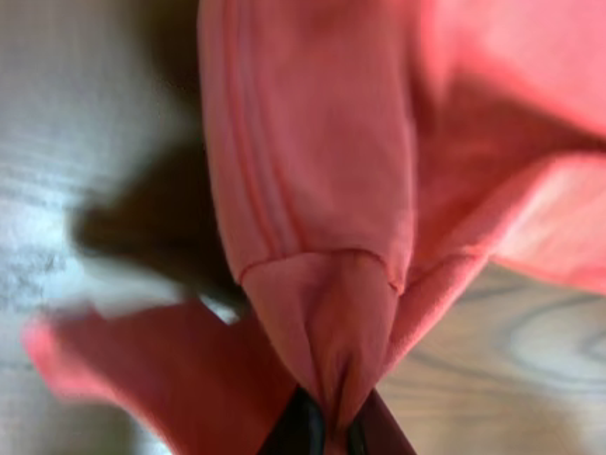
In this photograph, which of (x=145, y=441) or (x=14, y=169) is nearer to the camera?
(x=14, y=169)

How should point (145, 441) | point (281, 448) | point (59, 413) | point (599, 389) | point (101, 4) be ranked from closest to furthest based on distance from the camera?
point (281, 448)
point (101, 4)
point (59, 413)
point (145, 441)
point (599, 389)

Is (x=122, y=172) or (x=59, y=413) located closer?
(x=122, y=172)

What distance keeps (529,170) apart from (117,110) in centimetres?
20.9

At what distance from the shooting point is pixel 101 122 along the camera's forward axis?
0.622 ft

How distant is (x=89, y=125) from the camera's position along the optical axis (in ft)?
0.619

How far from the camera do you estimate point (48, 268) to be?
8.06 inches

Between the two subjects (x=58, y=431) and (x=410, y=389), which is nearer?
(x=58, y=431)

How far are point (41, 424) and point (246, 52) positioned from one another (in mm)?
204

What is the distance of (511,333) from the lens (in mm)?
314

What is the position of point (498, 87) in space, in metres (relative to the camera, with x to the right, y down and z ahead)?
(0.102, -0.073, 0.232)

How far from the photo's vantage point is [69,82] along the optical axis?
0.181 metres

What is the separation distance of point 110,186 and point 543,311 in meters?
0.292

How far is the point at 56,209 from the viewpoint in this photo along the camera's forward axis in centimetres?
19.7

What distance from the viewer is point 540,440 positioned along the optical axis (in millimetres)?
379

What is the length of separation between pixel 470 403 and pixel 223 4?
307mm

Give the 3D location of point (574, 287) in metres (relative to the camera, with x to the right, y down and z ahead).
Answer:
(0.196, 0.043, 0.313)

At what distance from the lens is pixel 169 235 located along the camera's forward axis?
215mm

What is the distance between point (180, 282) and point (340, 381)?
0.154 meters

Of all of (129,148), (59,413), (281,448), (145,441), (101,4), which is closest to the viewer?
(281,448)

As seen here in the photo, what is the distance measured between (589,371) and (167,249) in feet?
1.173

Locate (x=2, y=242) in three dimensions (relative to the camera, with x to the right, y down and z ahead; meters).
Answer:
(-0.124, 0.006, 0.195)

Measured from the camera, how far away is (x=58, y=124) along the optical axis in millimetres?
185
